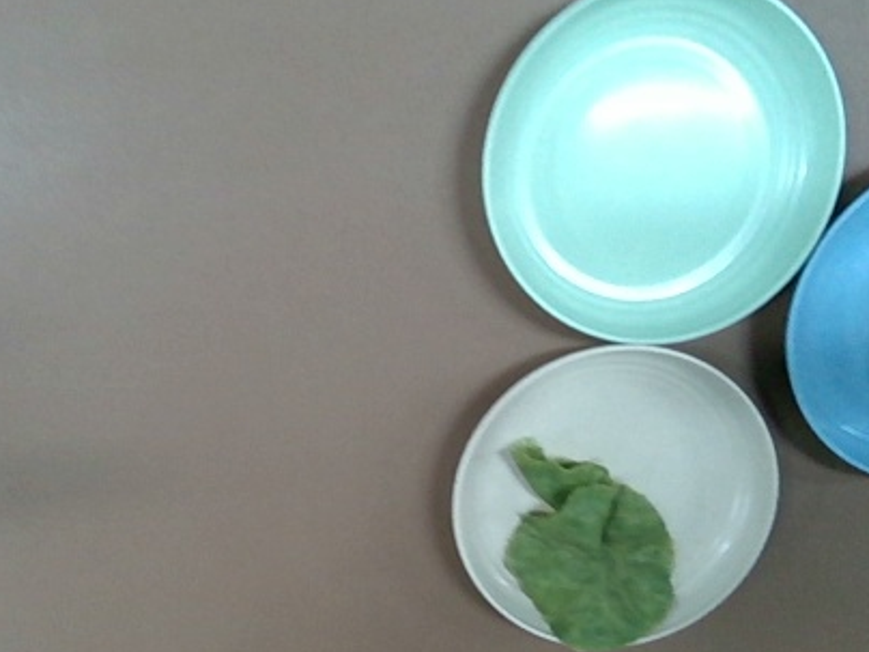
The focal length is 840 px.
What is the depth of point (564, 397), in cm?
50.7
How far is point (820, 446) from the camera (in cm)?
52.4
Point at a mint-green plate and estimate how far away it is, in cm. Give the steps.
Location: (665, 166)
Edge pixels: (485, 157), (844, 157)
Span in the image = 844 - 485 = 359 px
Physical span ≈ 19.7 cm
Distance from the camera = focal length · physical span / span in the image = 840 · 19.7 / 359 = 46.1 cm
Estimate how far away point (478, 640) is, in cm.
56.1
